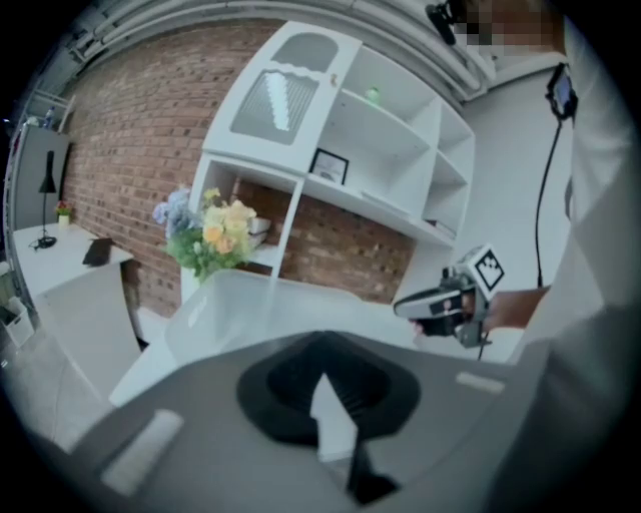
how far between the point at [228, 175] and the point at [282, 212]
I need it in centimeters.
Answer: A straight line from the point at [228, 175] to the point at [282, 212] would be 28.3 cm long.
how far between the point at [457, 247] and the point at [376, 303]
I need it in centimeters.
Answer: A straight line from the point at [457, 247] to the point at [376, 303] would be 56.3 cm long.
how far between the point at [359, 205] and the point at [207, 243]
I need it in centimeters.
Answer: A straight line from the point at [359, 205] to the point at [207, 243] would be 47.2 cm long.
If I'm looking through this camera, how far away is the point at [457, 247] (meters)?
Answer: Relative to the camera, the point at [457, 247] sits at a depth of 0.549 m.
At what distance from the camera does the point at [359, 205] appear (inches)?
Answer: In this image, the depth of the point at [359, 205] is roughly 20.3 in.
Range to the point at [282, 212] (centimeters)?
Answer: Relative to the camera, the point at [282, 212] sits at a depth of 67.3 cm.
